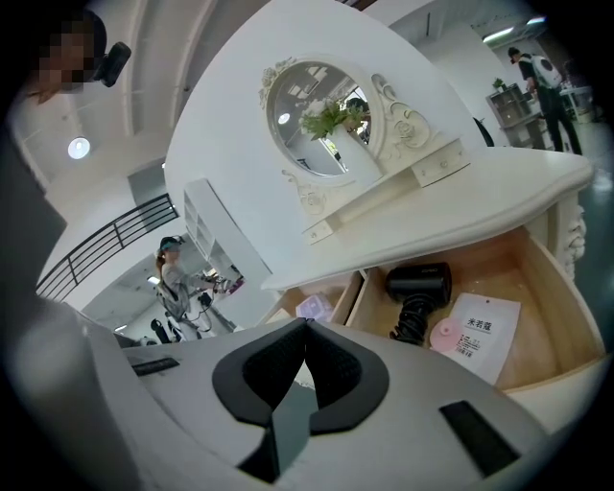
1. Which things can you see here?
Dressing table, mirror, vase with plant, hair dryer, white packet, railing, people, gripper
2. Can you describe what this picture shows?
A gripper with dark jaws is in front of a white dressing table with open drawers, while people stand around in a large bright room.
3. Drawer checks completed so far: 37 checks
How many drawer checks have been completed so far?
So far, 37 checks have been completed.
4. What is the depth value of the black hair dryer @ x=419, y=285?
0.202 m
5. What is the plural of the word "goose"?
Geese
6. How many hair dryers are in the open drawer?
One
